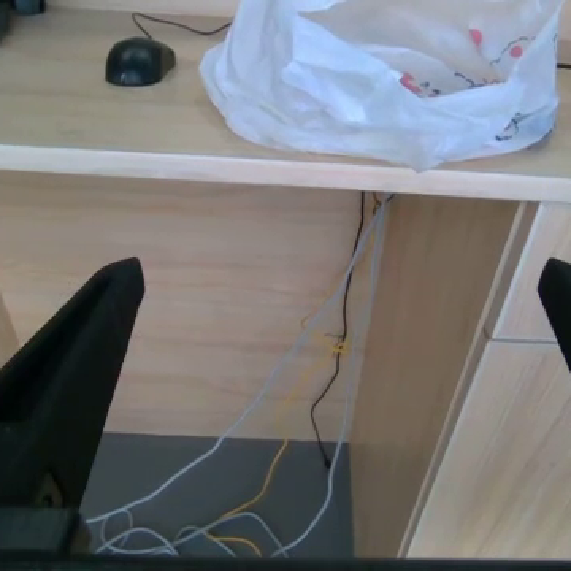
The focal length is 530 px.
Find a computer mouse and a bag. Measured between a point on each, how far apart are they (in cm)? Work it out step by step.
Computer mouse: pixel (140, 57), depth ≈ 47.8 cm
Bag: pixel (368, 97), depth ≈ 28.1 cm
Gap across the image ≈ 21.8 cm
Depth gap = 47.8 - 28.1 = 19.7 cm
Total distance = sqrt(gap across the image^2 + depth gap^2) = sqrt(21.8^2 + 19.7^2) = 29.4 cm
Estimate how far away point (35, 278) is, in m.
1.03
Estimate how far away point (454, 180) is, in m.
0.36
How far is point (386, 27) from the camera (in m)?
0.52
